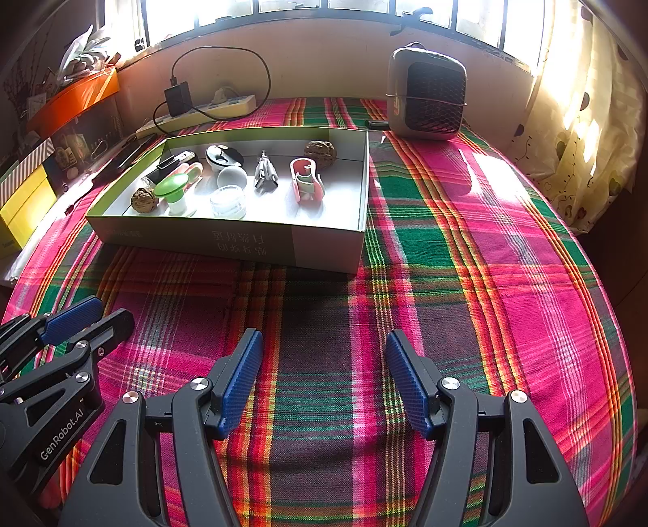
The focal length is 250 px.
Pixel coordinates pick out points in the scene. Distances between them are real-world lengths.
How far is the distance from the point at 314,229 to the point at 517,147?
28.18 inches

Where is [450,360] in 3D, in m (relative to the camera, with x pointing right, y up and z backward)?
(0.069, -0.048, -0.116)

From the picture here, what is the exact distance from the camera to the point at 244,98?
374mm

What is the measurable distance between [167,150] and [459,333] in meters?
0.348

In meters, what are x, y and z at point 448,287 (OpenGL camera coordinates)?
(0.080, -0.010, -0.145)

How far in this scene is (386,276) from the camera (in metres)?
0.150

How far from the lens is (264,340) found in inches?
4.94

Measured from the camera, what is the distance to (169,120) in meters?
0.350

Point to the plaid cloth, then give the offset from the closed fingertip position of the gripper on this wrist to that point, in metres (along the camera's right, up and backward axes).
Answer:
(465,283), offset (0.095, 0.029, -0.017)

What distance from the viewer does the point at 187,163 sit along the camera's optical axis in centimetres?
22.3

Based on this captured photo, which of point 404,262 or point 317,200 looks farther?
point 317,200

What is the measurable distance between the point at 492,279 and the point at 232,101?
19.26 inches

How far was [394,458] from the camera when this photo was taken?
0.087 m

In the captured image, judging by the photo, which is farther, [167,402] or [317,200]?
[317,200]

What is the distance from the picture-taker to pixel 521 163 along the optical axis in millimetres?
474

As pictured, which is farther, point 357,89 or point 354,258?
point 357,89

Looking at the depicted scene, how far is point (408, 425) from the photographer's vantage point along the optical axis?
0.096m

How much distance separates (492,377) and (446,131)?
31.7 cm
